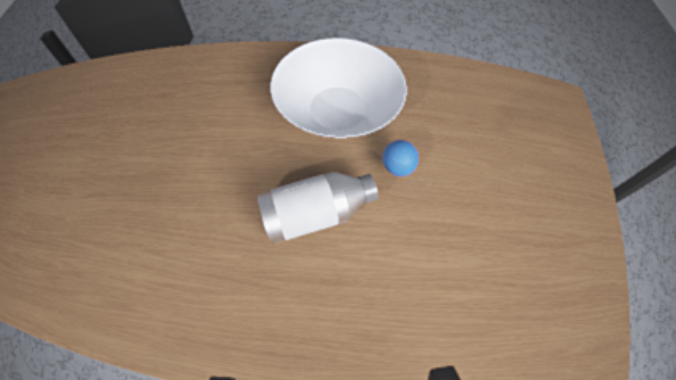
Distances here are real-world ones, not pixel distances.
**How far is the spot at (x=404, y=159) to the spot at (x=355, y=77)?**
0.15 metres.

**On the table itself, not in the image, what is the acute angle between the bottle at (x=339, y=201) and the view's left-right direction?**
18 degrees.

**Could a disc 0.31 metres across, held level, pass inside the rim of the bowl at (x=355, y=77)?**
No.

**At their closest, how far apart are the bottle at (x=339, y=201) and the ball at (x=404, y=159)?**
0.03 metres.

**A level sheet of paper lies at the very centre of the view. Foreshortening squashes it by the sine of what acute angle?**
66 degrees.

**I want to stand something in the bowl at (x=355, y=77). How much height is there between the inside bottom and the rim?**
0.05 metres.

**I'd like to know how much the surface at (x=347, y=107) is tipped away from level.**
0 degrees.

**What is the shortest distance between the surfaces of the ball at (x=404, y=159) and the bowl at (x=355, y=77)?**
0.02 metres.

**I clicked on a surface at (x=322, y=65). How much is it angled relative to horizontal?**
49 degrees.

